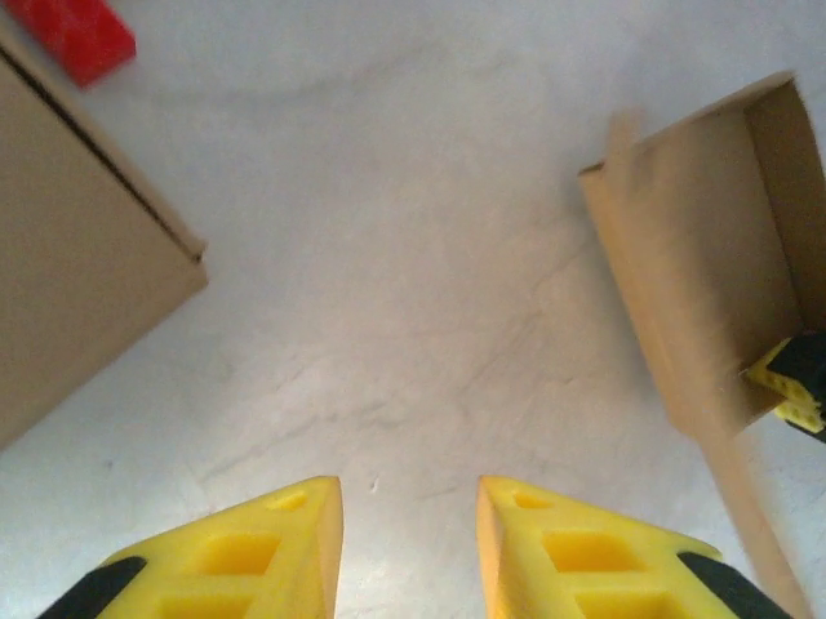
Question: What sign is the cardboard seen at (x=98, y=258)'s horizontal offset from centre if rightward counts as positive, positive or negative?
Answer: negative

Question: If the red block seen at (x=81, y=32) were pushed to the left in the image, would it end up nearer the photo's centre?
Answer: no

